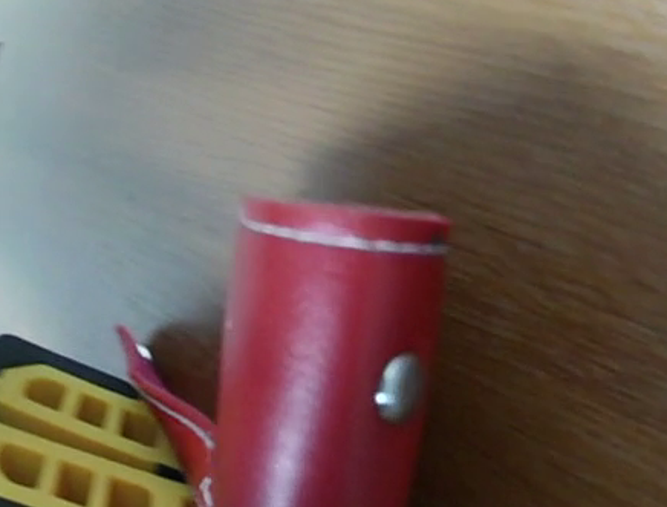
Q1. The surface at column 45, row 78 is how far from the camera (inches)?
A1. 8.9 inches

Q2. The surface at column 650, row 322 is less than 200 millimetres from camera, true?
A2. yes

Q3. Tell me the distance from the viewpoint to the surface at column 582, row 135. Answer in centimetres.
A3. 9.5 centimetres

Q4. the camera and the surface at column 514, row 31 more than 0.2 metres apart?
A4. no

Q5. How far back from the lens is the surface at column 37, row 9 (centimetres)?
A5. 23.7 centimetres

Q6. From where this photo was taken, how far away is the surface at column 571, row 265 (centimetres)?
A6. 9.6 centimetres

